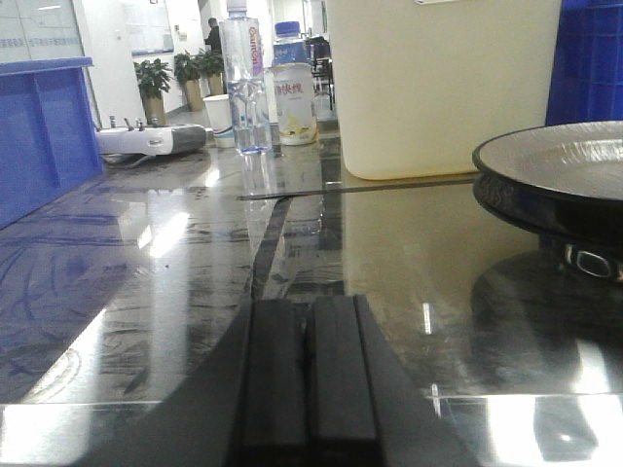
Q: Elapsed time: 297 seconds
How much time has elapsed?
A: 297 seconds
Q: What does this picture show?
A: It shows a shiny dark table with bottles, plastic containers and a round dark-rimmed object on it, seen from just above a gripper.
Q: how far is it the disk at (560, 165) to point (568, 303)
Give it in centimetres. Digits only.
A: 12.6
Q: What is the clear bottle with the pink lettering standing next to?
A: It is standing next to a bottle with a blue cap and a pale label.
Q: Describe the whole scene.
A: A dark, glossy tabletop reflects the light and the things standing on it. Blue plastic containers sit at the left and right, with a large cream-coloured container, two bottles, a paper cup and a round dark-rimmed object between them. Potted plants and a bright room are visible in the background, and the dark gripper shows at the bottom edge.
